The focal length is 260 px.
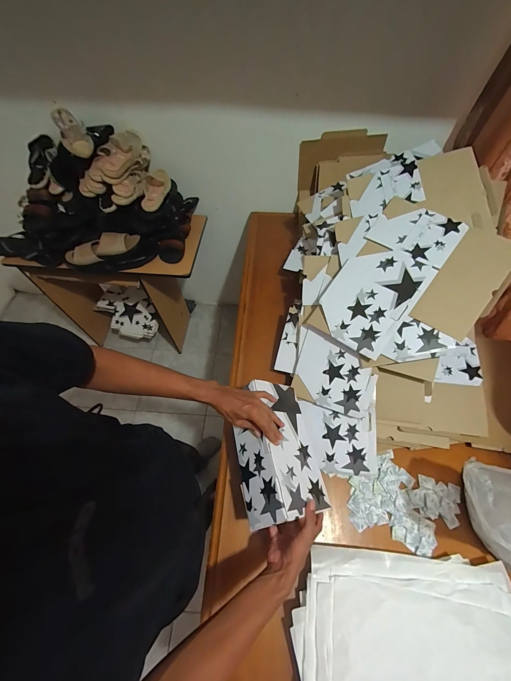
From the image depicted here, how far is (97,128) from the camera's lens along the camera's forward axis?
2.934ft

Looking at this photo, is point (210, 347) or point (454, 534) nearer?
point (454, 534)

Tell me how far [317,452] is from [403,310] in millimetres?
416

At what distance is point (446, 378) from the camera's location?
2.283 feet

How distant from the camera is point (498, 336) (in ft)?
2.50

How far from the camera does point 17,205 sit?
1.04 meters

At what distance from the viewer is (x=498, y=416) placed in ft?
2.37

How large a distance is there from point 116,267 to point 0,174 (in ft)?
1.66

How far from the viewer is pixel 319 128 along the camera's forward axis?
3.077 feet

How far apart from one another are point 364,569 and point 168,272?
107.0 centimetres

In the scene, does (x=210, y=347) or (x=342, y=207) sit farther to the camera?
(x=210, y=347)

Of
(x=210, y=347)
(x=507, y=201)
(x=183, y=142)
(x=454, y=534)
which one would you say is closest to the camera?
(x=454, y=534)

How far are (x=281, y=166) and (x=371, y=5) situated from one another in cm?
46.1

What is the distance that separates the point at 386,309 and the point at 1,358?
2.382 feet

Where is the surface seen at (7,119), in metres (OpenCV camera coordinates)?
(-0.770, -0.685, 0.809)

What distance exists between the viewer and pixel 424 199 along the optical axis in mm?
690

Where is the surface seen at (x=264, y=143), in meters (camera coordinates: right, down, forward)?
(0.034, -0.732, 0.969)

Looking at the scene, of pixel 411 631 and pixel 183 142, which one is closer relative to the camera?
pixel 411 631

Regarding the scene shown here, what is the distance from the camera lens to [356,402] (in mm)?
652

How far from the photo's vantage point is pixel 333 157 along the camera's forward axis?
101.7 centimetres

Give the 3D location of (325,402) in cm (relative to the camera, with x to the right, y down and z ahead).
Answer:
(18.4, 16.2, 68.2)

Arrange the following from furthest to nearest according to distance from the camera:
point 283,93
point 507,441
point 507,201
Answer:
point 283,93 → point 507,201 → point 507,441

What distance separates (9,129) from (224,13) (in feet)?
2.47
